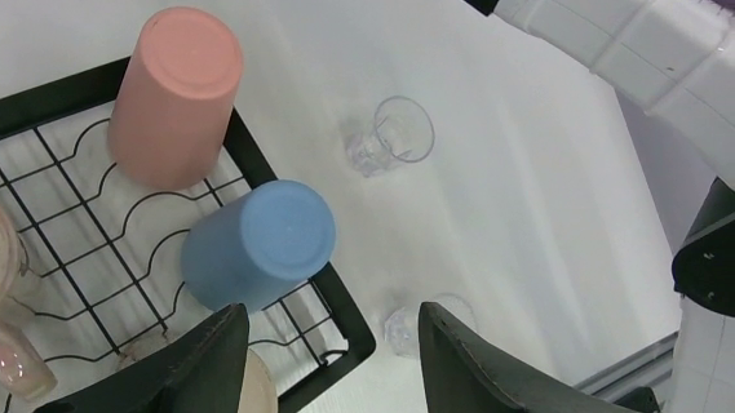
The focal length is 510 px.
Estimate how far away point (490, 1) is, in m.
0.297
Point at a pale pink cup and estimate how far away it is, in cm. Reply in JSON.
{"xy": [173, 105], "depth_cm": 29.5}
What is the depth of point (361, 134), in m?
0.501
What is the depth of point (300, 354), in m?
0.427
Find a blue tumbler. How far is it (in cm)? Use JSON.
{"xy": [271, 238], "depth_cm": 28.9}
